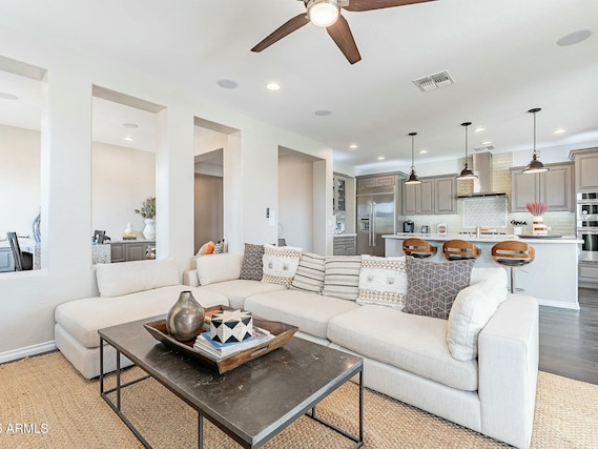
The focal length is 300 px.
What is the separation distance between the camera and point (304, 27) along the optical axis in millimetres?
2404

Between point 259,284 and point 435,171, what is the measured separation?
5.84m

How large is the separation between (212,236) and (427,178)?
5.79 m

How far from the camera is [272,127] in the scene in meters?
4.80

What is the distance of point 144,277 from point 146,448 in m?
1.84

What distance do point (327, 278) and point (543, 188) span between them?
543cm

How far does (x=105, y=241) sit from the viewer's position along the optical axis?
4909mm

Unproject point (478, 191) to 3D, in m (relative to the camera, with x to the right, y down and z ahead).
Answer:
(3.96, -0.72, 6.40)

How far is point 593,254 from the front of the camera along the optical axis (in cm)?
497

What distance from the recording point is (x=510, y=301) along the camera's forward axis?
82.6 inches

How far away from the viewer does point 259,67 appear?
306 centimetres

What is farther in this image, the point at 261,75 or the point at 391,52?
the point at 261,75

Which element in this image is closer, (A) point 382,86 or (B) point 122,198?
(A) point 382,86

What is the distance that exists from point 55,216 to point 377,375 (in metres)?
3.02

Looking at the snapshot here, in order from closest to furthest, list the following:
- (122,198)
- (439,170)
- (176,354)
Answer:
1. (176,354)
2. (122,198)
3. (439,170)

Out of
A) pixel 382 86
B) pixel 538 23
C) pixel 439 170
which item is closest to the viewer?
pixel 538 23

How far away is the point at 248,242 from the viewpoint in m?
4.40

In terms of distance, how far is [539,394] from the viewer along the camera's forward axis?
75.9 inches

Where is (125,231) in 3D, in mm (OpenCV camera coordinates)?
(-3359, 143, 5899)

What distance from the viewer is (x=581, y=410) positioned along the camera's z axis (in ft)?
5.72

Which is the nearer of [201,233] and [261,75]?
[261,75]

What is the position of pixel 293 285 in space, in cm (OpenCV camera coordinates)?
(-5, 66, 322)

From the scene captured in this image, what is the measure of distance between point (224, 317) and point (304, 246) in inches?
203
